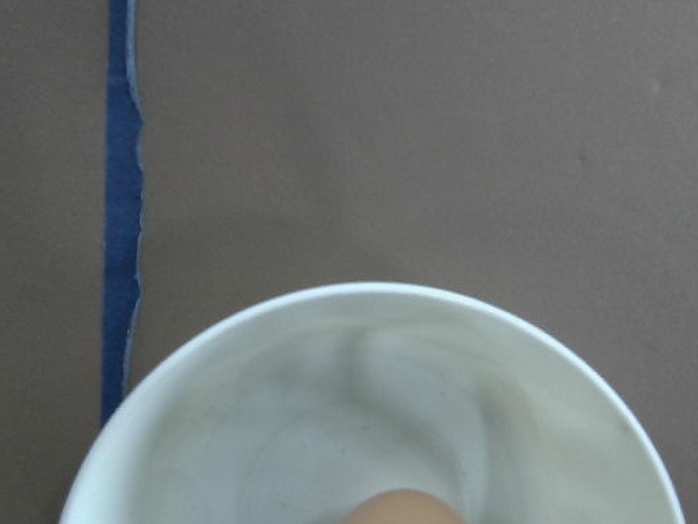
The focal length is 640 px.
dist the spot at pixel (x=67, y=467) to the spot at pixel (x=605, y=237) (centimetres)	15.4
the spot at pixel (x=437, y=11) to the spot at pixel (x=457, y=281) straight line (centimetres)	7.3
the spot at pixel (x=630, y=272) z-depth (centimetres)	17.4
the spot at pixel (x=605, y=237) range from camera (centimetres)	17.4
